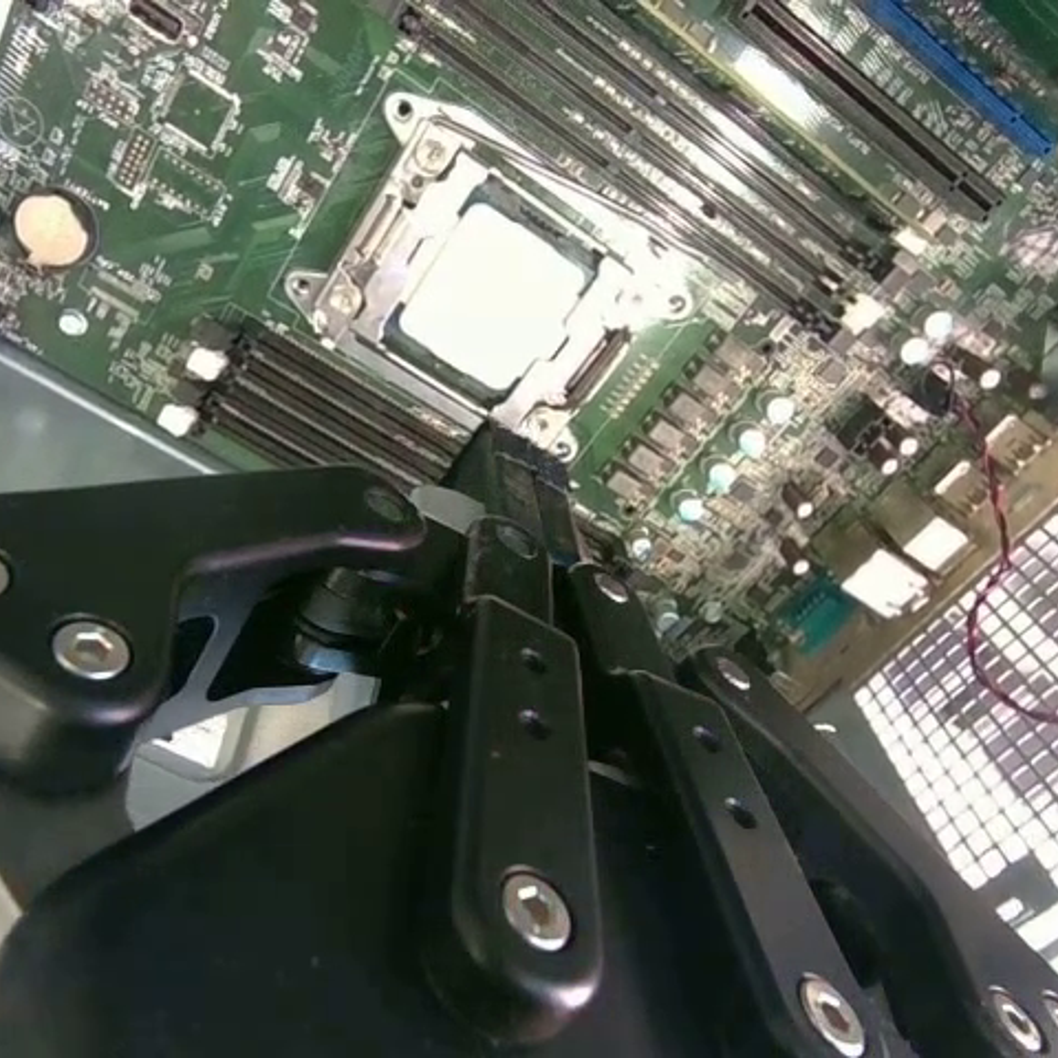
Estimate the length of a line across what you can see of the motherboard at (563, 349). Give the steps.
True size: about 31.1 cm
Edges: (27, 349), (1043, 349)
Size in the image = 1043 - 27 = 1016 px
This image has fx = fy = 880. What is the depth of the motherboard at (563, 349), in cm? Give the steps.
Distance = focal length * true size / size in the image = 880 * 31.1 / 1016 = 26.9 cm
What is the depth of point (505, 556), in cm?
12.6
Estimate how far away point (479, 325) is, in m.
0.253
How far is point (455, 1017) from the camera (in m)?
0.061
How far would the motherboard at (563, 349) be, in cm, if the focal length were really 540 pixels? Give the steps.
Distance = focal length * true size / size in the image = 540 * 31.1 / 1016 = 16.5 cm
